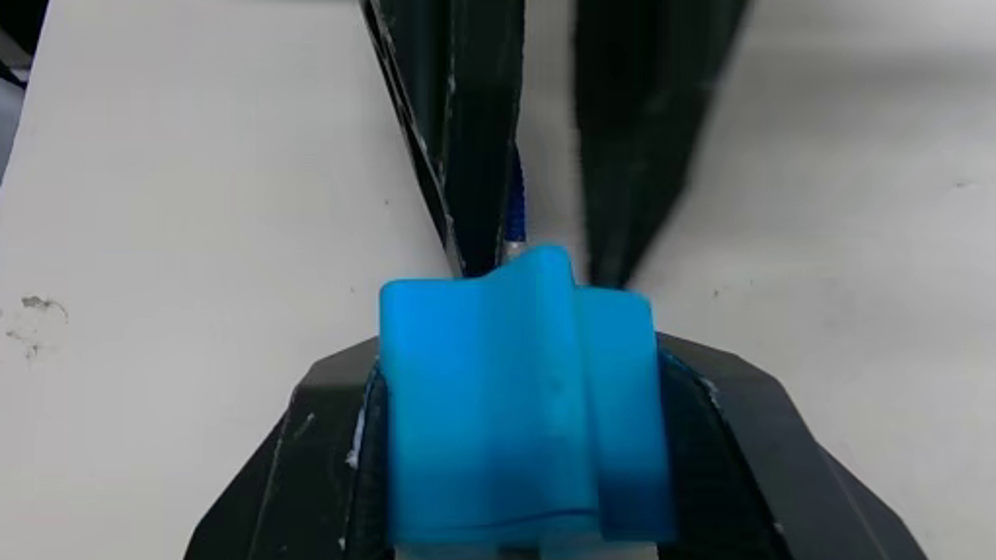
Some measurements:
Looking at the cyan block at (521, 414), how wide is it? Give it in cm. 2.8 centimetres
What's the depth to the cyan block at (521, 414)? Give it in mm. 75 millimetres
